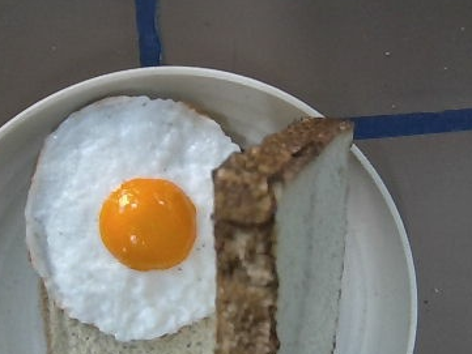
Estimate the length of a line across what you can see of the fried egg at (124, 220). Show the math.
Physical size: about 8.8 cm
Opposite edges: (108, 331), (143, 96)
Apparent size = sqrt((143 - 108)^2 + (331 - 96)^2) = 238 px
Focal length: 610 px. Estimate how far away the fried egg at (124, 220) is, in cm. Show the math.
Depth = focal length * physical size / apparent size = 610 * 8.8 / 238 = 22.6 cm
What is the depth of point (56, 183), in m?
0.22
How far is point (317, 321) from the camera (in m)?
0.20
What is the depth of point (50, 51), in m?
0.24
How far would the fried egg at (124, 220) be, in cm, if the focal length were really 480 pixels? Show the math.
Depth = focal length * physical size / apparent size = 480 * 8.8 / 238 = 17.7 cm
